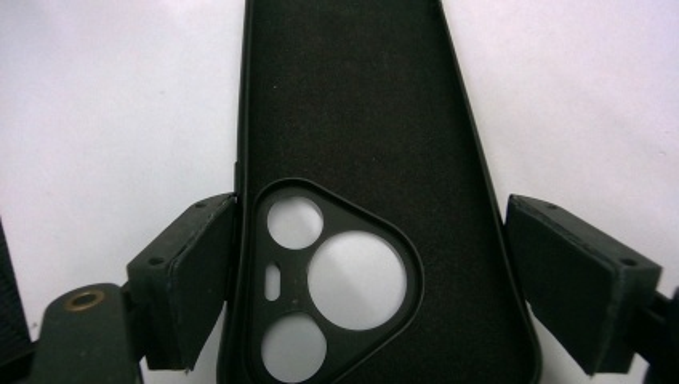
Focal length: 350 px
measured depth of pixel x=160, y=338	6.2 cm
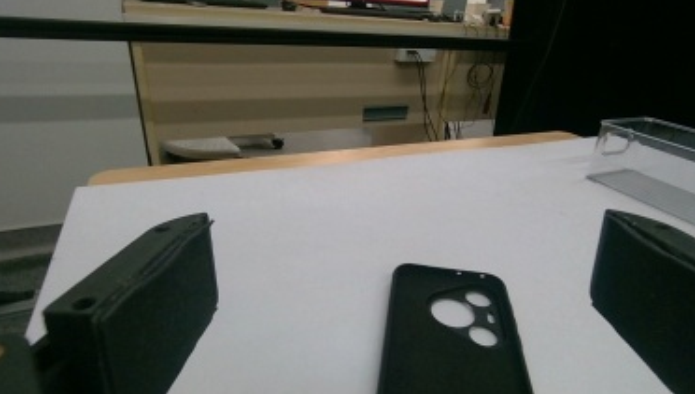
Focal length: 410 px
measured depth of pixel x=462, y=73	175.5 cm
